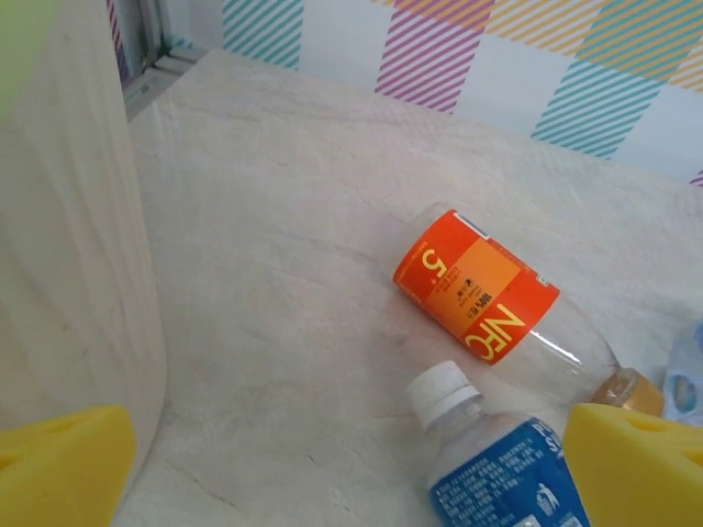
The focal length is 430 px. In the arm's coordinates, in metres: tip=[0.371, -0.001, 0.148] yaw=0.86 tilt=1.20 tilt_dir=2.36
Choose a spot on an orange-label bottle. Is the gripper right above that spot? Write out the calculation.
Orange-label bottle: at (475, 302)
Where the gripper would land: below the image
Error right in the image ≈ 0.085 m
Error up in the image ≈ 0.104 m
Image right, in the arm's axes = (cos(yaw), sin(yaw)) = (cos(0.86), sin(0.86)) = (0.652, 0.758)
Image up, in the arm's axes = (-sin(yaw), cos(yaw)) = (-0.758, 0.652)
Move = error right × image right + error up × image up = 0.085 × (0.652, 0.758) + 0.104 × (-0.758, 0.652) = (-0.023, 0.132) m
Goal = tip + move = (0.371, -0.001) + (-0.023, 0.132) = (0.348, 0.131) m
Distance to move = √((-0.023)² + 0.132²) = 0.134 m
Lined up (within 0.02 m)? 0.134 ≥ 0.02, so no
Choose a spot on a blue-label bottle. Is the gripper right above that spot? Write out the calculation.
Blue-label bottle: at (500, 467)
Where the gripper would land: below the image
Error right in the image ≈ 0.073 m
Error up in the image ≈ 0.017 m
Image right, in the arm's axes = (cos(yaw), sin(yaw)) = (cos(0.86), sin(0.86)) = (0.652, 0.758)
Image up, in the arm's axes = (-sin(yaw), cos(yaw)) = (-0.758, 0.652)
Move = error right × image right + error up × image up = 0.073 × (0.652, 0.758) + 0.017 × (-0.758, 0.652) = (0.035, 0.066) m
Goal = tip + move = (0.371, -0.001) + (0.035, 0.066) = (0.406, 0.065) m
Distance to move = √(0.035² + 0.066²) = 0.075 m
Lined up (within 0.02 m)? 0.075 ≥ 0.02, so no
